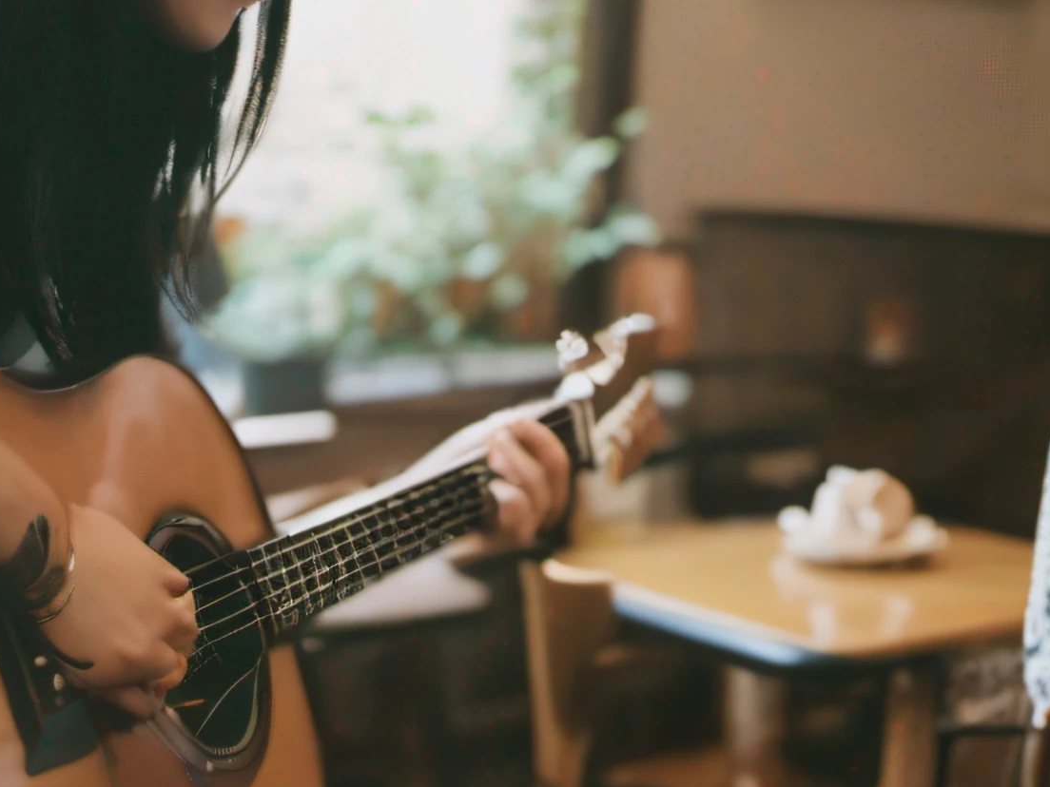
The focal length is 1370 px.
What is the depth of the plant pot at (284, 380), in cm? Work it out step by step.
Edge pixels: (243, 389), (326, 380)
Actual size ≈ 8.6 cm
Apparent size = sqrt((326 - 243)^2 + (389 - 380)^2) = 83 px
Distance from the camera = focal length * actual size / apparent size = 1370 * 8.6 / 83 = 142.0 cm
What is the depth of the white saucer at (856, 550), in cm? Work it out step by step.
Edge pixels: (784, 535), (946, 544)
Actual size ≈ 18.0 cm
Apparent size = sqrt((946 - 784)^2 + (544 - 535)^2) = 162 px
Distance from the camera = focal length * actual size / apparent size = 1370 * 18.0 / 162 = 152.2 cm
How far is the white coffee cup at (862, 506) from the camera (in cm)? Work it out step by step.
Edge pixels: (811, 508), (915, 508)
Actual size ≈ 11.6 cm
Apparent size = 915 - 811 = 104 px
Distance from the camera = focal length * actual size / apparent size = 1370 * 11.6 / 104 = 152.8 cm
